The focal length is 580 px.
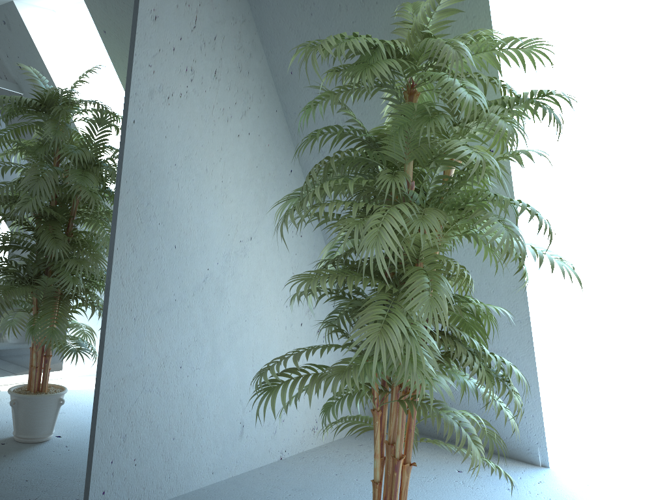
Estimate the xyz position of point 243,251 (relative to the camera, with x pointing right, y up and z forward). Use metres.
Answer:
(-0.43, -0.01, 2.75)

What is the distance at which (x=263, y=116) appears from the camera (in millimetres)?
2808

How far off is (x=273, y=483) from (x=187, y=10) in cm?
216

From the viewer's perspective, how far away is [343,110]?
203 centimetres

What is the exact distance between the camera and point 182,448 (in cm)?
251

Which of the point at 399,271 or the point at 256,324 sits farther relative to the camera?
the point at 256,324

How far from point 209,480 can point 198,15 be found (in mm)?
2065

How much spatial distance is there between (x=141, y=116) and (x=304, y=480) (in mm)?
1848

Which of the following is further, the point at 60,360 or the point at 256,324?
the point at 256,324

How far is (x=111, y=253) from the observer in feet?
7.17

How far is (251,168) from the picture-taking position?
9.07 feet

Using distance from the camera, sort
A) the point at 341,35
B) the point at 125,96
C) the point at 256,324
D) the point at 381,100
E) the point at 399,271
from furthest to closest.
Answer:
the point at 256,324 > the point at 381,100 > the point at 125,96 > the point at 399,271 > the point at 341,35

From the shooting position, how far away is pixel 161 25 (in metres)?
2.29

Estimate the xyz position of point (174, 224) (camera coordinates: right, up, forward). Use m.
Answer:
(-0.66, 0.10, 2.40)

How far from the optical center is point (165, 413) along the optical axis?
2425 mm

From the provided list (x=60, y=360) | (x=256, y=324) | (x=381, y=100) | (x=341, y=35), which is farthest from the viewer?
(x=256, y=324)

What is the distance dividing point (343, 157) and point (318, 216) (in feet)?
0.86

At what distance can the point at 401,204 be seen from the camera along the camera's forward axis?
1572 millimetres

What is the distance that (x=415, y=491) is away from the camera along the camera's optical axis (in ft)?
9.22

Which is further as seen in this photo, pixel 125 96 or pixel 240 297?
pixel 240 297

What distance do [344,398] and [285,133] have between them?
1.57 m

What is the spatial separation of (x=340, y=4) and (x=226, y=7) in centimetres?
52

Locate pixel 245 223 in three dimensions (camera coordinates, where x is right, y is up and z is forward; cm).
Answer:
(-42, 13, 275)
